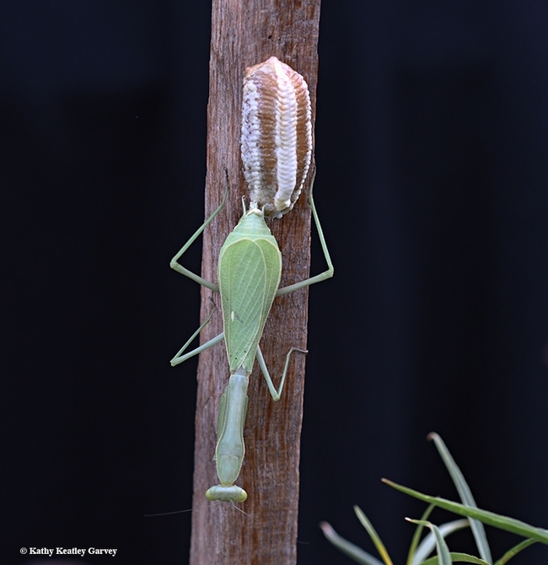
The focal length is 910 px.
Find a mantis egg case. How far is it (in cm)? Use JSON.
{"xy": [275, 136], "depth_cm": 17.5}
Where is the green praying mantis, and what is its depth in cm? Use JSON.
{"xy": [244, 328], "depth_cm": 18.7}
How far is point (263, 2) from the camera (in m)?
0.176
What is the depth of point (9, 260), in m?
0.271
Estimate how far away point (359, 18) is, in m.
0.272
